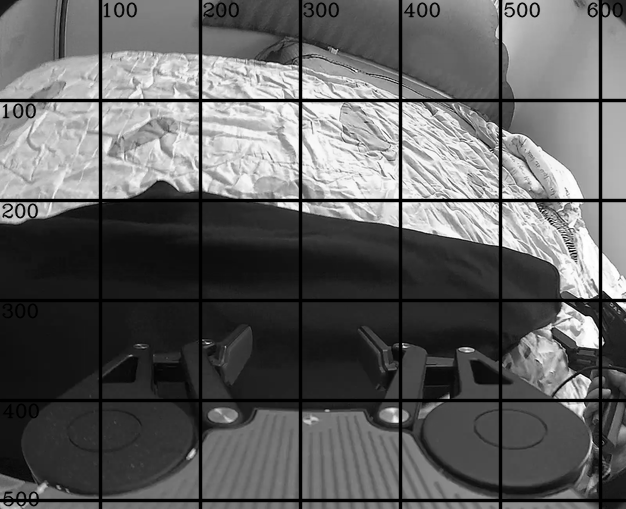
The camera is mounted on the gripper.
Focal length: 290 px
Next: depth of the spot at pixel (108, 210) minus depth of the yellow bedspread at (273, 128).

-18.5 centimeters.

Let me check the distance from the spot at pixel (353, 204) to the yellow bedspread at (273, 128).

16.1 centimeters.

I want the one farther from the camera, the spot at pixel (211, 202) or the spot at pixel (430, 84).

The spot at pixel (430, 84).

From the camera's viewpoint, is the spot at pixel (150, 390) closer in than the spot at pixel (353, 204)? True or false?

True.

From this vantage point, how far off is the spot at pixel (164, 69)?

41.6 centimeters.

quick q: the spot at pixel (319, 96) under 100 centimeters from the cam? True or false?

True.

